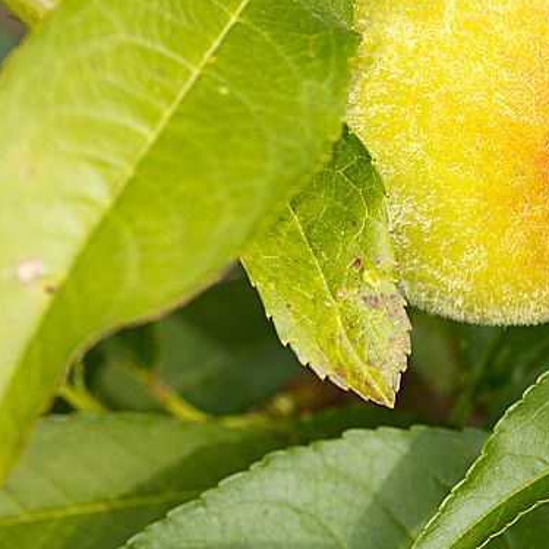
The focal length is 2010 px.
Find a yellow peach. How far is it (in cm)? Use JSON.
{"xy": [536, 116], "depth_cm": 31.4}
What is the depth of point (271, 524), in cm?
36.7
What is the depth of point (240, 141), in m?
0.27
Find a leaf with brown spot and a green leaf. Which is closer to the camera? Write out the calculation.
Leaf with brown spot: pixel (337, 277), depth: about 30.8 cm
Green leaf: pixel (136, 147), depth: about 26.3 cm
Compare the depths: 26.3 < 30.8
Closer: green leaf
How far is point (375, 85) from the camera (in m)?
0.32
